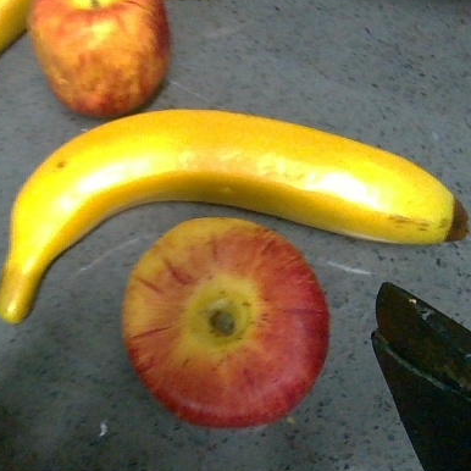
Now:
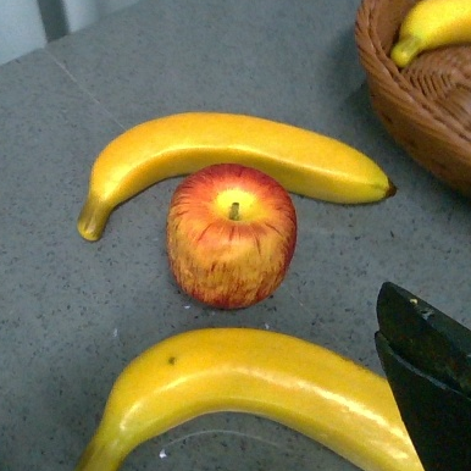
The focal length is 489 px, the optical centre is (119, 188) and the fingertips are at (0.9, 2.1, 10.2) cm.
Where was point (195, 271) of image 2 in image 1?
[69, 75]
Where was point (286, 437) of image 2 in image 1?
[201, 214]
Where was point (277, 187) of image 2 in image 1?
out of view
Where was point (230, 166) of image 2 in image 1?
out of view
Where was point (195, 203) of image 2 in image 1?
[49, 2]
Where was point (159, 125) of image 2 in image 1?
out of view
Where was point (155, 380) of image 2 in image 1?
[50, 189]
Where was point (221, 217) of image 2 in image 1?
[78, 8]
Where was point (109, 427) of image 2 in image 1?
[18, 250]
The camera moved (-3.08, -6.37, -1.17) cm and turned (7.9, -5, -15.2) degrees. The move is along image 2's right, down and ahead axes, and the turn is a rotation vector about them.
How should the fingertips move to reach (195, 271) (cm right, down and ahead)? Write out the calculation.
Match in image 1: (69, 75)
Lens distortion: small
Corrected for the turn = (69, 75) rotated by (-7.9, 5, 15.2) degrees = (134, 140)
Parallax in y = 140 - 271 = -131 px
Pixels from centre = 140 - 188 = -48 px
Depth = (focal length × move down - pixels from centre × move ahead) / parallax = (489 × (-6.37) - (-48) × (-1.17)) / (-131) = (-3114.93 - 56.16) / (-131) = -3171.09 / (-131) = 24.2 cm
Right of the camera = (x - centre x) × depth / focal length = (195 - 119) × 24.2 / 489 = 3.8 cm
Down from the camera = (y - centre y) × depth / focal length = (271 - 188) × 24.2 / 489 = 4.1 cm
Offset = (right, down, depth) - fingertips = (3.8, 4.1, 24.2) - (0.9, 2.1, 10.2) = (2.9, 2.0, 14.0) cm
Between the fingers? no
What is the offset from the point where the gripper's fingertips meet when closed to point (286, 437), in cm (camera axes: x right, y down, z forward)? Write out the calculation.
Match in image 1: (201, 214)
Lens distortion: small
Corrected for the turn = (201, 214) rotated by (-7.9, 5, 15.2) degrees = (228, 310)
Parallax in y = 310 - 437 = -127 px
Pixels from centre = 310 - 188 = 122 px
Depth = (focal length × move down - pixels from centre × move ahead) / parallax = (489 × (-6.37) - 122 × (-1.17)) / (-127) = (-3114.93 - (-142.74)) / (-127) = -2972.19 / (-127) = 23.4 cm
Right of the camera = (x - centre x) × depth / focal length = (286 - 119) × 23.4 / 489 = 8.0 cm
Down from the camera = (y - centre y) × depth / focal length = (437 - 188) × 23.4 / 489 = 11.9 cm
Offset = (right, down, depth) - fingertips = (8.0, 11.9, 23.4) - (0.9, 2.1, 10.2) = (7.1, 9.8, 13.2) cm
Between the fingers? no
